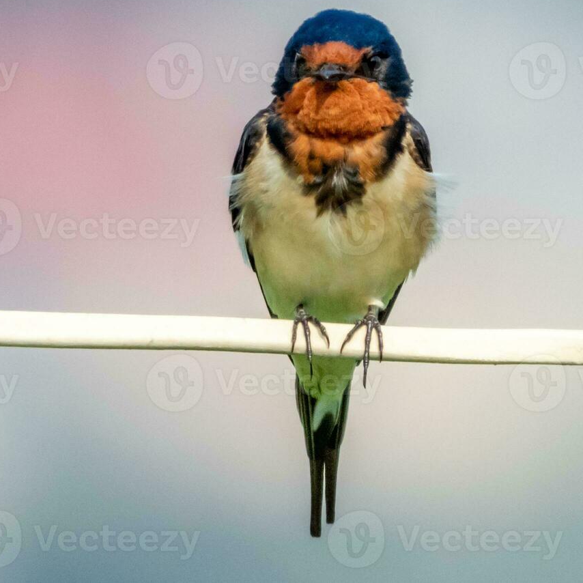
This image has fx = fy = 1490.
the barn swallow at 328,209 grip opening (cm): 5
